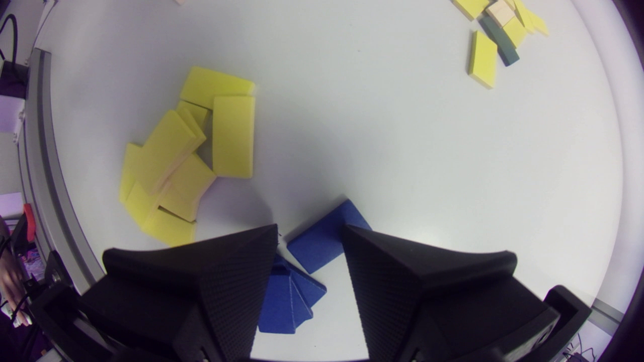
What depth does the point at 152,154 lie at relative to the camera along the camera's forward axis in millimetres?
96

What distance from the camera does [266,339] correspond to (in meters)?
0.13

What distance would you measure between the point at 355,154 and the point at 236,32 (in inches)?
4.01

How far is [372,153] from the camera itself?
4.73 inches

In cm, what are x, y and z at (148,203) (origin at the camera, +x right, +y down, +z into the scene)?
(-9.7, 2.0, 11.0)

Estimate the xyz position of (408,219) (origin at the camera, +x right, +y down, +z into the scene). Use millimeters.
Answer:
(54, 28, 122)

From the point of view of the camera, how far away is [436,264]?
0.200 feet

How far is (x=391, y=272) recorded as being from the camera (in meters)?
0.07

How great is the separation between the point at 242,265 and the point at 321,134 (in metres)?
0.07

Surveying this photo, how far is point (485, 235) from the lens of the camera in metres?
0.12

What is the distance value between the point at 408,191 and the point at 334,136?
5.2 centimetres

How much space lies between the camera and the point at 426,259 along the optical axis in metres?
0.07

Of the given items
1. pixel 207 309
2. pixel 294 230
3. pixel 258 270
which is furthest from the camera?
pixel 294 230

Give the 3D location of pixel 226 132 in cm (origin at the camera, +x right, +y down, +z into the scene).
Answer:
(-4.4, -1.9, 11.0)

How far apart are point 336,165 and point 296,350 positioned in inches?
5.26

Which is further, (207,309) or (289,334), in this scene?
(289,334)

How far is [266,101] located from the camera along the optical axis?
0.389 ft

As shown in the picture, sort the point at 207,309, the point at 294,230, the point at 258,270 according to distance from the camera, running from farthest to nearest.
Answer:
the point at 294,230 > the point at 258,270 > the point at 207,309

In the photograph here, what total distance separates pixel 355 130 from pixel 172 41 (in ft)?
0.44

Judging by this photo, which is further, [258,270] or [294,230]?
[294,230]

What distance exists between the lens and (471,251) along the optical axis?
124 mm

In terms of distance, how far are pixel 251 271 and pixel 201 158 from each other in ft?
0.22
